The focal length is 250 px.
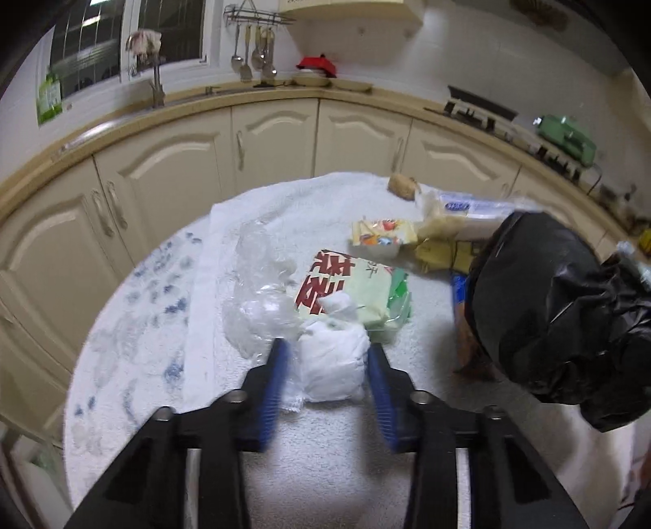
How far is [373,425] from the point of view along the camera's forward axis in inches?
4.31

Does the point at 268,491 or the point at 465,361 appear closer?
the point at 268,491

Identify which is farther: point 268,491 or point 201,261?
point 201,261

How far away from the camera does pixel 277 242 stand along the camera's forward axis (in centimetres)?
19.9

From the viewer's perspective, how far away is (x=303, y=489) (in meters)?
0.085

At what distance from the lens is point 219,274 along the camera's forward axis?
170 millimetres

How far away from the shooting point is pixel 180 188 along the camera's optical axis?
61.0 centimetres

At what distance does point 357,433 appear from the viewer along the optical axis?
106mm

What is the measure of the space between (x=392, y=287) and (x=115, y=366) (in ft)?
0.569

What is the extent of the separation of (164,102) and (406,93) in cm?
120.3

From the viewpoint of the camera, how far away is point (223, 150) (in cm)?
66.2

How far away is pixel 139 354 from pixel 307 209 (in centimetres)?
18.9

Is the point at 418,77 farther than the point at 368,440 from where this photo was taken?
Yes

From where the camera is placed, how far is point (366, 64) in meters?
1.047

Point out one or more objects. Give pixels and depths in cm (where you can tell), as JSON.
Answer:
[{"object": "black trash bag", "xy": [558, 313]}, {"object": "white towel", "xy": [326, 468], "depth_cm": 9.3}, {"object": "green-and-red packet", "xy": [358, 285], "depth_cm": 13.8}, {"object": "crumpled white wad", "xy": [332, 366], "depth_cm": 10.8}, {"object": "yellow wrapper", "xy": [383, 236], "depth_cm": 18.5}]

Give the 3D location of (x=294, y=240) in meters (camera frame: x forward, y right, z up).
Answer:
(0.203, -0.024, 0.033)

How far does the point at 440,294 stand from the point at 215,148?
735 mm

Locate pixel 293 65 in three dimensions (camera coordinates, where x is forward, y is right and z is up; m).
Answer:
(1.134, -0.187, 1.316)
